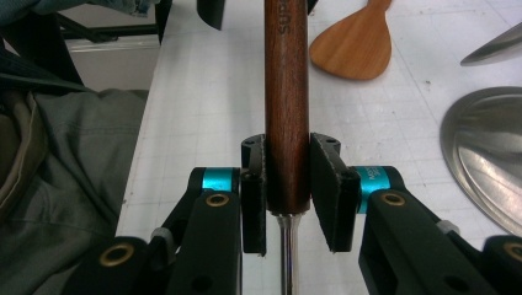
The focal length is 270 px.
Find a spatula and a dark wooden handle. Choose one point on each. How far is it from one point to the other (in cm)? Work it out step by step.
Spatula: pixel (350, 49), depth ≈ 26.1 cm
Dark wooden handle: pixel (285, 11), depth ≈ 9.5 cm
Offset across the image ≈ 9.1 cm
Depth offset = 26.1 - 9.5 = 16.6 cm
Total distance = sqrt(offset across the image^2 + depth offset^2) = sqrt(9.1^2 + 16.6^2) = 18.9 cm
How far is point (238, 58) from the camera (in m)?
0.273
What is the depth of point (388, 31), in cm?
27.6
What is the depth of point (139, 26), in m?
1.380
